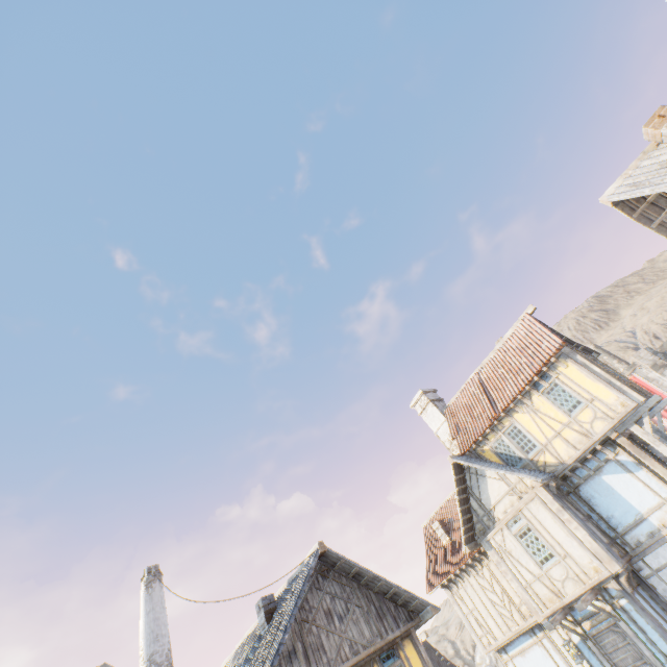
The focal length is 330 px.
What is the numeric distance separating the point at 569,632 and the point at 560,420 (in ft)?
24.3

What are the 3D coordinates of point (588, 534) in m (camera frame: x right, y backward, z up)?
(8.92, -11.67, -7.02)

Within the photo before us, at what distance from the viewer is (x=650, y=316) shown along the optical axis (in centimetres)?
7050

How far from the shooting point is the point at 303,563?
37.8 ft

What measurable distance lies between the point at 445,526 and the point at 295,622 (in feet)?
38.3

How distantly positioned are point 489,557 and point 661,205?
50.2 feet

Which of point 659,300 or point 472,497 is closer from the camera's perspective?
point 472,497

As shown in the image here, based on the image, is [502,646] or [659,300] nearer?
[502,646]

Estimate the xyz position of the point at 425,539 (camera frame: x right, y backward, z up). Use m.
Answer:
(5.51, -19.91, -12.29)

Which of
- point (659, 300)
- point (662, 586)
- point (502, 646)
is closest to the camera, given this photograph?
point (662, 586)

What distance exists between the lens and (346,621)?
33.5 feet

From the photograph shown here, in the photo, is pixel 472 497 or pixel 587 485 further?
pixel 472 497

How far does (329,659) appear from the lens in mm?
9242

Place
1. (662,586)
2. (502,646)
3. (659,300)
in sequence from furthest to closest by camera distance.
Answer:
(659,300)
(502,646)
(662,586)

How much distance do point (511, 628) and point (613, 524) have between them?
22.4 ft

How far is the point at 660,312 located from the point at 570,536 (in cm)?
8126

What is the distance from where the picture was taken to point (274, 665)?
8.05 meters

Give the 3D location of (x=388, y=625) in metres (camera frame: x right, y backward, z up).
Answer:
(1.76, -10.72, -9.40)

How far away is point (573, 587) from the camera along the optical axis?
11844 millimetres

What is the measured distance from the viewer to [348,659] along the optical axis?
31.0ft

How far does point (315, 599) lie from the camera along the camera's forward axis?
10.3m

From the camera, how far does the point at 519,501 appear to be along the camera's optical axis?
13.7m

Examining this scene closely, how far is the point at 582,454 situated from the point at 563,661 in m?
8.53
